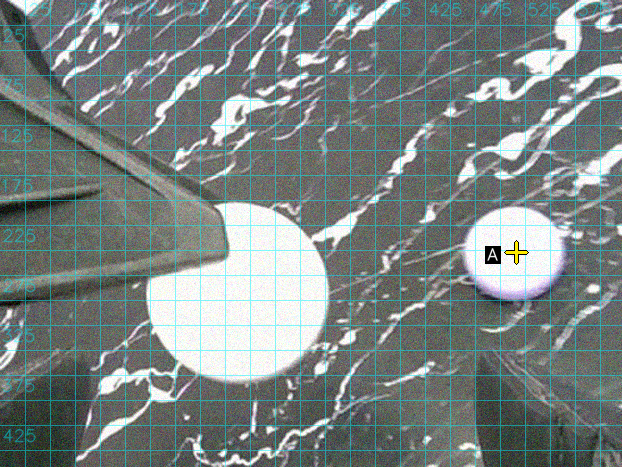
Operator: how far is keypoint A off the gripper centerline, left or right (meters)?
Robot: It comes to 0.109 m to the right.
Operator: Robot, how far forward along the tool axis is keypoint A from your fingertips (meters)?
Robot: Something like 0.143 m.
